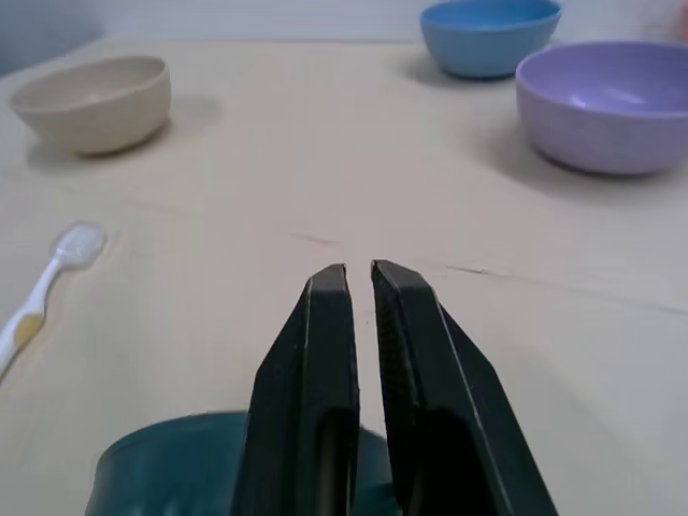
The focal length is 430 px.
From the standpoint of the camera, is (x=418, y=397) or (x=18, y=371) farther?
(x=18, y=371)

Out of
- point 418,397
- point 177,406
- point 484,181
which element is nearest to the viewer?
point 418,397

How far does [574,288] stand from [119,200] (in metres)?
0.323

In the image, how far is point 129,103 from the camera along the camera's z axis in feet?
1.169

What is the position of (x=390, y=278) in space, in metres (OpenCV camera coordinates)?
(0.010, 0.004, 0.082)

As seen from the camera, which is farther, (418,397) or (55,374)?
(55,374)

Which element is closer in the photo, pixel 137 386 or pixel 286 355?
pixel 286 355

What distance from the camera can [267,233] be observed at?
283 mm

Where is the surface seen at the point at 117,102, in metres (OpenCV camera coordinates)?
(-0.183, -0.129, 0.349)

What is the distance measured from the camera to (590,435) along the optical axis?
0.166 meters

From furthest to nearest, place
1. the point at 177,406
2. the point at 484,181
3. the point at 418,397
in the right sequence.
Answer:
1. the point at 484,181
2. the point at 177,406
3. the point at 418,397

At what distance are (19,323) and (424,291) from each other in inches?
10.07

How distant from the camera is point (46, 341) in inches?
9.17

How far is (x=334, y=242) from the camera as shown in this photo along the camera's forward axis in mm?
268

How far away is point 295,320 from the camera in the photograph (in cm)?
7.5

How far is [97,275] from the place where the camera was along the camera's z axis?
0.270 meters

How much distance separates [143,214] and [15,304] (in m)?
0.101

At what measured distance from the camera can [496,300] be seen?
0.220m

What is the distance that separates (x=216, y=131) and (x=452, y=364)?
40.3 cm

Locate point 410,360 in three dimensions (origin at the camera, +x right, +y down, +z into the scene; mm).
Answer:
(11, 15, 63)

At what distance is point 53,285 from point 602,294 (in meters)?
0.321

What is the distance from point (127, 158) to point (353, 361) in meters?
0.394

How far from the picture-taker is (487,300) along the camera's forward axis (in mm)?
221
